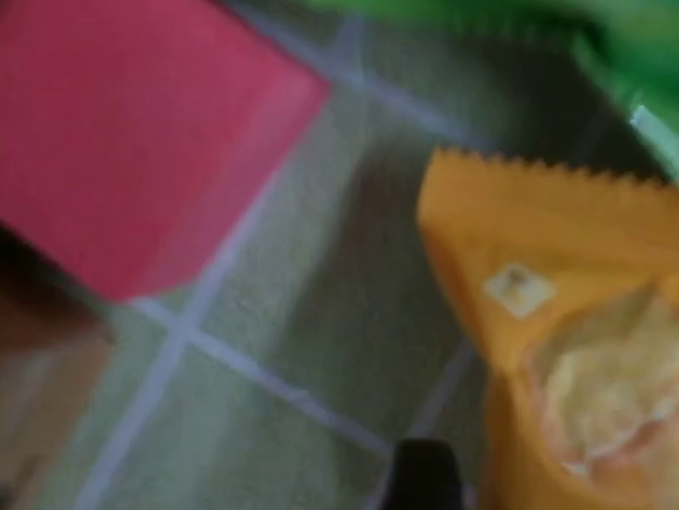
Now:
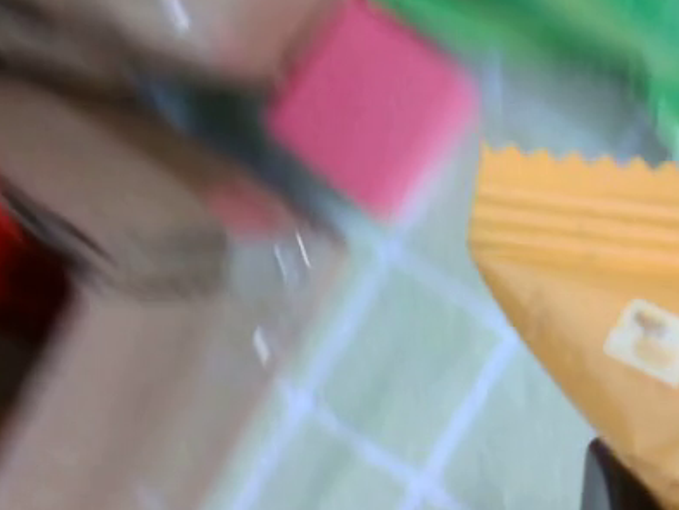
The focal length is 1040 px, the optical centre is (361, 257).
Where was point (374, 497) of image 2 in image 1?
out of view
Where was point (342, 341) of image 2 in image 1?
[135, 442]
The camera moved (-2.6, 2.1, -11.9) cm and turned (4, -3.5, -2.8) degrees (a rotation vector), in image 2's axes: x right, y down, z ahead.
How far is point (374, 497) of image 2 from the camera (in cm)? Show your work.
Match in image 1: out of view, so can't triangulate
Estimated depth ≈ 30.9 cm
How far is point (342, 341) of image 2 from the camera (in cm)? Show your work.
Match in image 1: (135, 442)
Lens distortion: small
Without the rotation = (135, 442) rotated by (-4, 3.5, 2.8) degrees = (187, 506)
Disparity in y = 506 − 341 = 165 px
Pixels from centre = 506 − 257 = 249 px
Depth = (focal length × move down − pixels from centre × move ahead) / disparity = (1040 × 2.1 − 249 × (-11.9)) / 165 = (2184 − (-2963.1)) / 165 = 5147.1 / 165 = 31.2 cm
